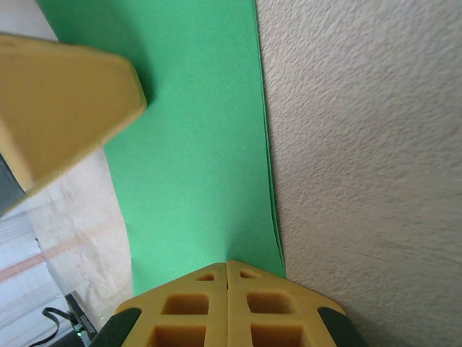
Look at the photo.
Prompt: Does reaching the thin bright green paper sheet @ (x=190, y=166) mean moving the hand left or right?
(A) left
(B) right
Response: A

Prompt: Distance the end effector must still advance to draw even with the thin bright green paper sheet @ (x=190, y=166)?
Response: 1.0cm

